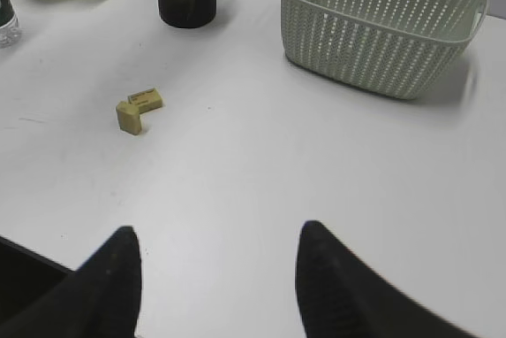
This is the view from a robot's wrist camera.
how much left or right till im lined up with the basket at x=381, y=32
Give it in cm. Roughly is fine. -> 16 cm to the right, roughly.
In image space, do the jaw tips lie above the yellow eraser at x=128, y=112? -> No.
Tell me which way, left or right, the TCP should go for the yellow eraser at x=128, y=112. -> Left, that's it.
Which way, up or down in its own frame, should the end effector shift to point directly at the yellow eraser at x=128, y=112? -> Move the gripper down.
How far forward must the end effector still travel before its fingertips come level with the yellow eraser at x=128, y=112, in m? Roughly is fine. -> 0.32 m along the approach axis.
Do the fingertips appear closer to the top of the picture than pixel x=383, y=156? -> No.
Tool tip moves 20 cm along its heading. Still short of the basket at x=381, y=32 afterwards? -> yes
